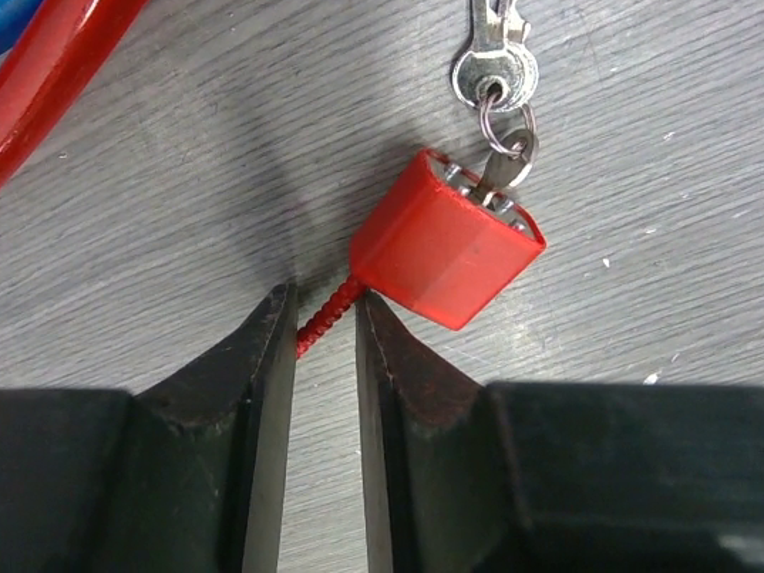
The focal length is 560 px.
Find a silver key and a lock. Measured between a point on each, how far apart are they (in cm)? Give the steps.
Silver key: at (497, 61), depth ≈ 11.7 cm
Lock: at (434, 249), depth ≈ 11.8 cm
Difference in the image plane ≈ 4.2 cm
Depth difference = 11.8 − 11.7 = 0.1 cm
Distance = √(difference in the image plane² + depth difference²) = √(4.2² + 0.1²) = 4.2 cm
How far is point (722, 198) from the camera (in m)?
0.14
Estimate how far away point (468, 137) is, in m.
0.13
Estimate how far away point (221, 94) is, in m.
0.12
